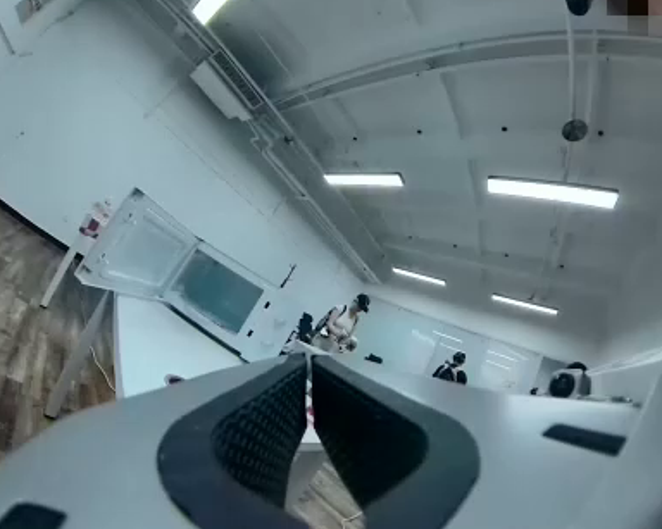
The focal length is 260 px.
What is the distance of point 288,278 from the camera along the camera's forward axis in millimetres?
5001

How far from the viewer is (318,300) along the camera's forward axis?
19.231 feet

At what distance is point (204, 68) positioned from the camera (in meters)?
2.40

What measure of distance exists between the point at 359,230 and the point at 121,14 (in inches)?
218.47

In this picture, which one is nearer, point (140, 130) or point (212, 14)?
point (212, 14)

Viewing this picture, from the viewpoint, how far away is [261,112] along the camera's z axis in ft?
10.52

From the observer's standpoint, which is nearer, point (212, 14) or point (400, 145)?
point (212, 14)

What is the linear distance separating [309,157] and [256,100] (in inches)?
44.30

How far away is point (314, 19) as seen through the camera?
6.418 ft

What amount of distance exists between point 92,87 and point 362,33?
3111 mm

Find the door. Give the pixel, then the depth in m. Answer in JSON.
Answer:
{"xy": [161, 266], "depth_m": 0.682}

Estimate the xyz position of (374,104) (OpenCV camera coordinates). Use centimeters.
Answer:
(59.9, -201.9, 292.0)

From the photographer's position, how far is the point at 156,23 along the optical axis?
2.04 meters

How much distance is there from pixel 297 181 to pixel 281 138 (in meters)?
0.89

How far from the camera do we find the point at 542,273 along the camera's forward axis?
437.4 cm

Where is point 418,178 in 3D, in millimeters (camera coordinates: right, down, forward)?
(1403, -1338, 3904)

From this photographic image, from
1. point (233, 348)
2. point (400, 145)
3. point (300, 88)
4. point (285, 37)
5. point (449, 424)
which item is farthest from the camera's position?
point (400, 145)

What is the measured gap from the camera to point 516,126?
234.5 centimetres
